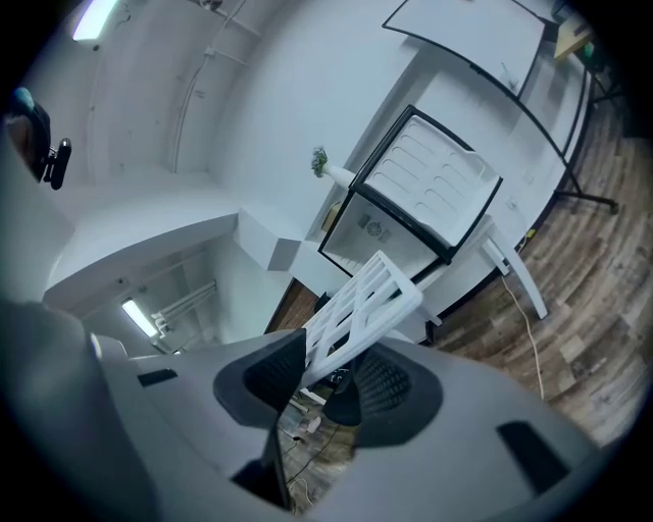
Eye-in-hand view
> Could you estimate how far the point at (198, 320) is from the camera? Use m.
It's roughly 2.892 m from the lens.
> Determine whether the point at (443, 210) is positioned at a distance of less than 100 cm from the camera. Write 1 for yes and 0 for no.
1
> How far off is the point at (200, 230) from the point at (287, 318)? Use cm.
155.6 cm or so.
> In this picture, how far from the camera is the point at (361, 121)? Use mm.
About 775 mm.
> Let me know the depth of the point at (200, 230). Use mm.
Maybe 1001 mm.
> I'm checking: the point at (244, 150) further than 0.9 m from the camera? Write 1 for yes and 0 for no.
1
